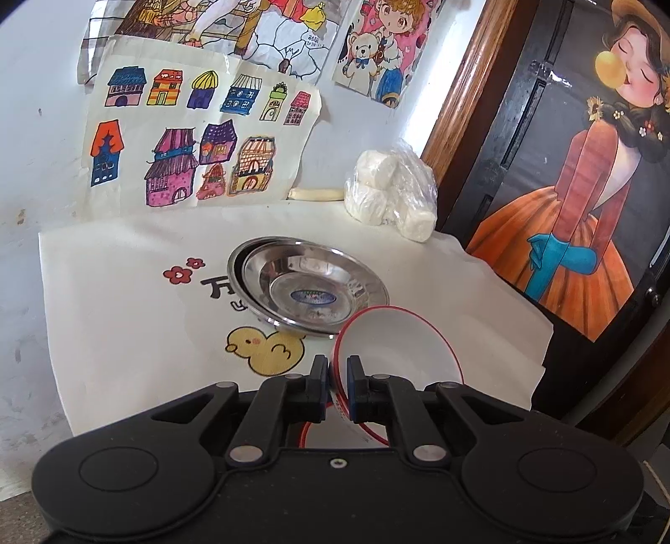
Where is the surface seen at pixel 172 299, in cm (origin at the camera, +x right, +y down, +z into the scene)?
(-15.7, 1.0, 27.0)

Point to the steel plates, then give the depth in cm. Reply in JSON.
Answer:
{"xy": [309, 288], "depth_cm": 35.1}

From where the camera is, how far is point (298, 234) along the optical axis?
467 mm

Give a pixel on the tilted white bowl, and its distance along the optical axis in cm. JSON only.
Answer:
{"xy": [398, 347], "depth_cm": 19.2}

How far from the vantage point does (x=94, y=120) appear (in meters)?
0.23

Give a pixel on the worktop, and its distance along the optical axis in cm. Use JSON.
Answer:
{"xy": [126, 327], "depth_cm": 22.3}

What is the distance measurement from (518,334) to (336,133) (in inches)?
19.71

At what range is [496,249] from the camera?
91.4 centimetres

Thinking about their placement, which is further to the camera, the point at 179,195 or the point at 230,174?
the point at 230,174

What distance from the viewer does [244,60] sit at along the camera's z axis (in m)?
0.33

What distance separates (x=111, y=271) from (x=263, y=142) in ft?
1.01

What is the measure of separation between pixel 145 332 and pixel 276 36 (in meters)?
0.41

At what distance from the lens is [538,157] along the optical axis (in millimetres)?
739

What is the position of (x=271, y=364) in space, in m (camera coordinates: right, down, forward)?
(-0.056, 0.064, 0.258)

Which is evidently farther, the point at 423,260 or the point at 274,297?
the point at 423,260

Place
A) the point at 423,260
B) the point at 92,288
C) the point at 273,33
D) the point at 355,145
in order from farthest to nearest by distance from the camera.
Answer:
the point at 355,145
the point at 423,260
the point at 273,33
the point at 92,288

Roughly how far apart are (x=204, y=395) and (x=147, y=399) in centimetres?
14.5

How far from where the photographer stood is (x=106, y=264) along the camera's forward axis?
26.4 cm

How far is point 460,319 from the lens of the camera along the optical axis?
438 mm

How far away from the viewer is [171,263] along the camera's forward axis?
1.013 ft
